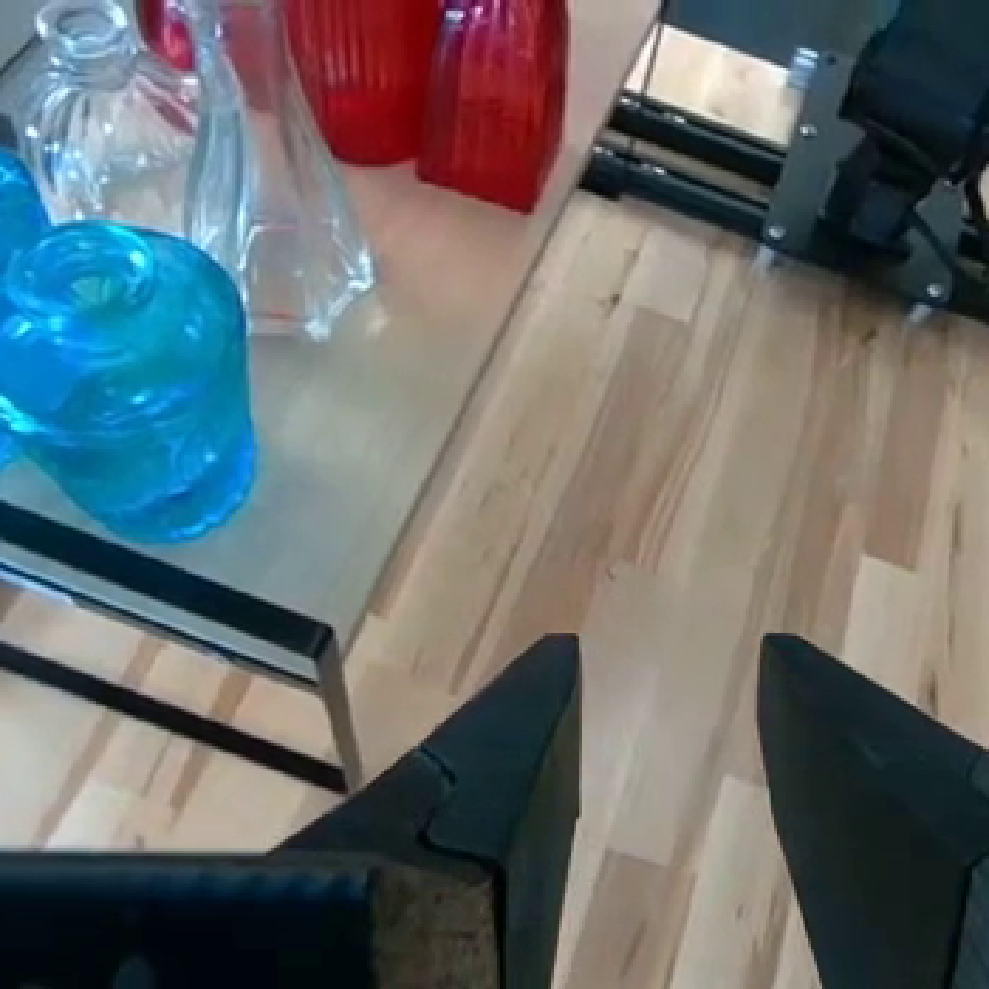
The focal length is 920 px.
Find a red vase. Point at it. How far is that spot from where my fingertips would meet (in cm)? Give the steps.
Where the fingertips would meet: pixel (684, 677), depth ≈ 11.0 cm
Red vase: pixel (501, 46), depth ≈ 33.2 cm
Forward = object depth − fingertip depth = 33.2 − 11.0 = 22.2 cm
Right of the fingertips ≈ -4.6 cm
Down from the fingertips ≈ -19.1 cm
Straight-line distance = √(forward² + right² + down²) = √(22.2² + (-4.6)² + (-19.1)²) = 29.6 cm
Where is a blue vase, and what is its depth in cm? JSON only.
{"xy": [105, 343], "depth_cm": 22.8}
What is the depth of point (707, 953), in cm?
39.9
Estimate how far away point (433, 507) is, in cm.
47.8
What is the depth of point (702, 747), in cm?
44.2
